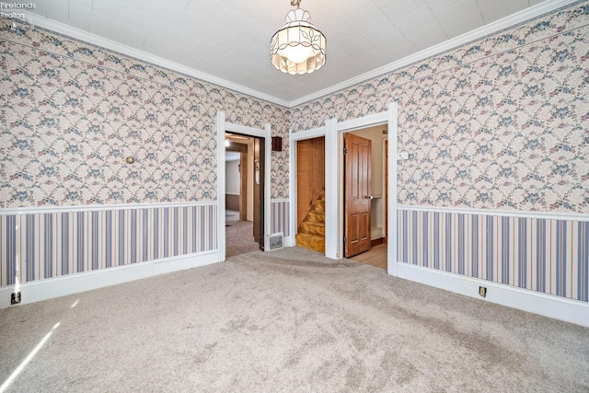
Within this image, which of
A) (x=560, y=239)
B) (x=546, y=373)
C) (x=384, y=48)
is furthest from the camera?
(x=384, y=48)

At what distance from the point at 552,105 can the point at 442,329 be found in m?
2.26

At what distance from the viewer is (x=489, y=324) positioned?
2090 mm

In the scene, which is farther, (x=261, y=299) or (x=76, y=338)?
(x=261, y=299)

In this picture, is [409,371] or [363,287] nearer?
[409,371]

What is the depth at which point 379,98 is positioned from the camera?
11.2 ft

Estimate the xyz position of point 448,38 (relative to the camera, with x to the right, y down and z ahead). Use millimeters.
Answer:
(1729, -1775, 2705)

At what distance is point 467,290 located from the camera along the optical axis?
2666mm

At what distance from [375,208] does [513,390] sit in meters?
3.98

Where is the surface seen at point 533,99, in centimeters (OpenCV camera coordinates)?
(227, -92, 230)

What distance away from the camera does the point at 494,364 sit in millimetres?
1605

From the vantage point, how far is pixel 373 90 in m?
3.50

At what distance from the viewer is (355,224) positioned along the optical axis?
4246mm

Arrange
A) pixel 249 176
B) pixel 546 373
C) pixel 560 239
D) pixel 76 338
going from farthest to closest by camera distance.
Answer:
pixel 249 176 > pixel 560 239 > pixel 76 338 > pixel 546 373

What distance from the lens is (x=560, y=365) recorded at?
5.25 feet

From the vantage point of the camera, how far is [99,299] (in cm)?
250

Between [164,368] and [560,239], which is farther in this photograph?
[560,239]

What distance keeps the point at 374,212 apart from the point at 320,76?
2998 mm

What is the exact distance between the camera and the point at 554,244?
222 centimetres

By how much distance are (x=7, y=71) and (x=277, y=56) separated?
104 inches

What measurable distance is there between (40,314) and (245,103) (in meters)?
3.60

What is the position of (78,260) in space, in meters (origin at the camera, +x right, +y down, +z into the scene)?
(-2.41, 0.72, 2.69)

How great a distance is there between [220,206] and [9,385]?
2.62 metres
